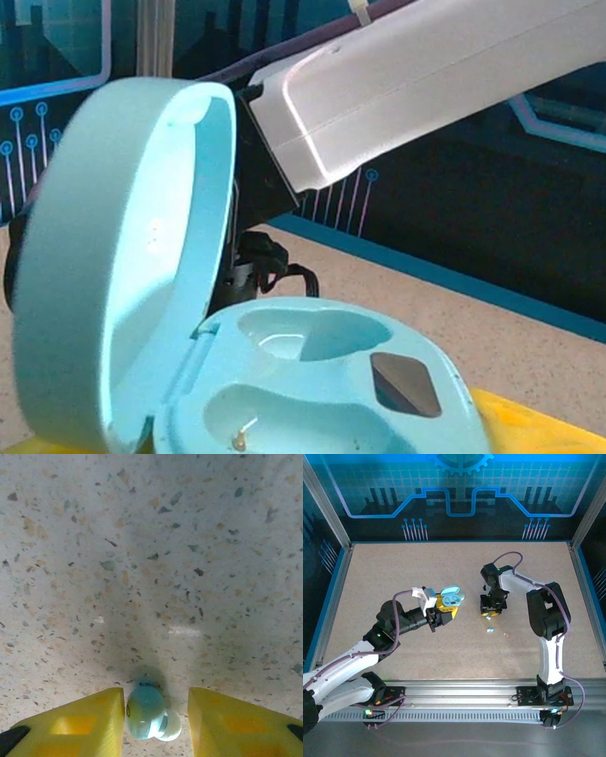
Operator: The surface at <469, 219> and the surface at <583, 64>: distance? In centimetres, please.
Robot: 51.0 cm
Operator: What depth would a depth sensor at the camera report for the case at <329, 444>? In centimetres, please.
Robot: 6.8 cm
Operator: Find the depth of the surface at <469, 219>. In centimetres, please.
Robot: 72.9 cm
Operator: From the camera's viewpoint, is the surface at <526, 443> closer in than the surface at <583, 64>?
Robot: yes
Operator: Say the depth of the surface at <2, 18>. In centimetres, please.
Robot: 63.4 cm
